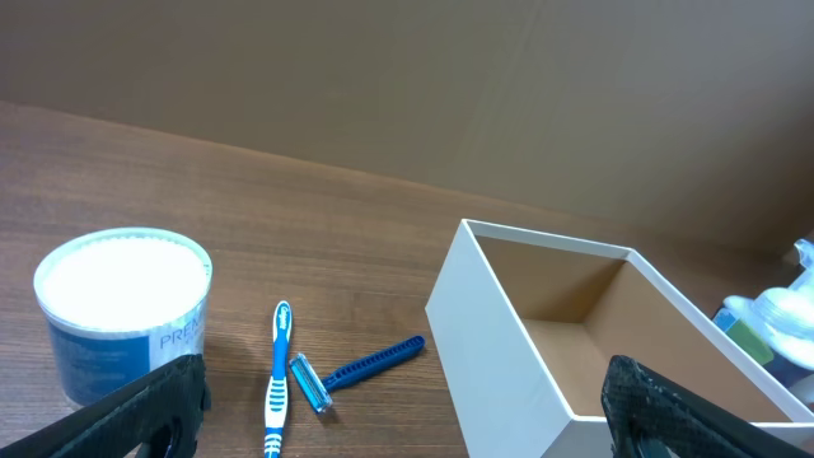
The approach depth from the fingertips to the blue razor located at [369, 367] is about 16 cm.
Ignoring sideways offset, the blue toothbrush located at [277, 388] is ahead of the fingertips along the tool axis by 12 cm.
The lateral correction needed for the blue razor located at [369, 367] is to the left.
To line up with the blue toothbrush located at [277, 388], the gripper must shift left.
